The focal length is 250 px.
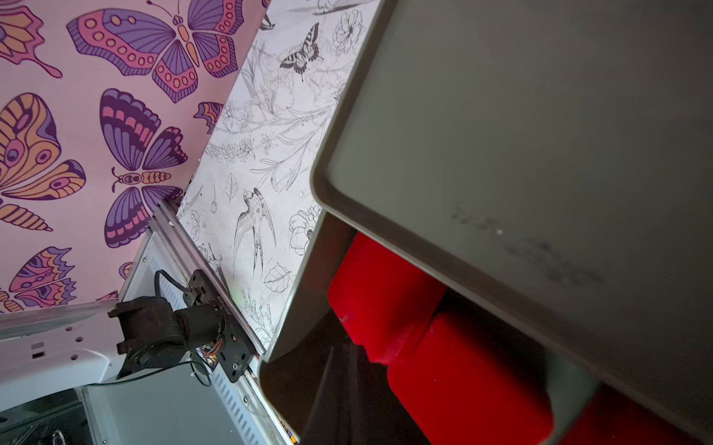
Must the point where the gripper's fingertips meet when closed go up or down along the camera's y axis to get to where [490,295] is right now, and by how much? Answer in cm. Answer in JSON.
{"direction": "up", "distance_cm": 2.7}

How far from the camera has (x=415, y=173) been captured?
0.322 ft

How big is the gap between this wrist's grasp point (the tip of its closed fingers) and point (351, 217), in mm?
51

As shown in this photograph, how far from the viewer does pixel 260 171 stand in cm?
44.5

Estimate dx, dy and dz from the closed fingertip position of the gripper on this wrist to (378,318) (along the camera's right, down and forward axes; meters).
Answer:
(0.013, -0.005, 0.028)

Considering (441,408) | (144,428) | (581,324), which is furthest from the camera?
(144,428)

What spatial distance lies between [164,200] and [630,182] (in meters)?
0.748

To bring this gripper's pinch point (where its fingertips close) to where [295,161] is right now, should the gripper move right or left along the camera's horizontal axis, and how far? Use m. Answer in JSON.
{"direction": "left", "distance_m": 0.090}

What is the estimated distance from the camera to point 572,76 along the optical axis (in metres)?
0.078

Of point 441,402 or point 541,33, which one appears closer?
point 541,33

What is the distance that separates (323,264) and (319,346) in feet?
0.205

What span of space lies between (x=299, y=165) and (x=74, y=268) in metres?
0.568

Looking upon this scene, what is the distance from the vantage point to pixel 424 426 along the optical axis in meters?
0.120

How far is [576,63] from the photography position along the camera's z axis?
0.077 metres

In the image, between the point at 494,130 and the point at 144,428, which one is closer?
the point at 494,130

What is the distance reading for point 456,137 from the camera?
9.2cm

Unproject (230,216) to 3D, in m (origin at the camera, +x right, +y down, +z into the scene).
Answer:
(-0.227, -0.003, 0.474)

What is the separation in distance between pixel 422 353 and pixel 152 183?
66.7cm

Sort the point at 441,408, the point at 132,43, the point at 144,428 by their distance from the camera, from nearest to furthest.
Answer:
the point at 441,408, the point at 132,43, the point at 144,428

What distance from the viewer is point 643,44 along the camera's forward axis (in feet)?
0.232

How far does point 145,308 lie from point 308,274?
0.348m

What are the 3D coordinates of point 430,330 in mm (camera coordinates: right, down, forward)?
(40, 51, 123)

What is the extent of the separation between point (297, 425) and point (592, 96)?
171 mm

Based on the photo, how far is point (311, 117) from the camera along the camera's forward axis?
1.309 feet

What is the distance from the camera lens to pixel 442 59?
0.096m

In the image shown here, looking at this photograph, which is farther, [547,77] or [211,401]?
[211,401]

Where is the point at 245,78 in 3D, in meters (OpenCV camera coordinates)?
(-0.203, -0.253, 0.485)
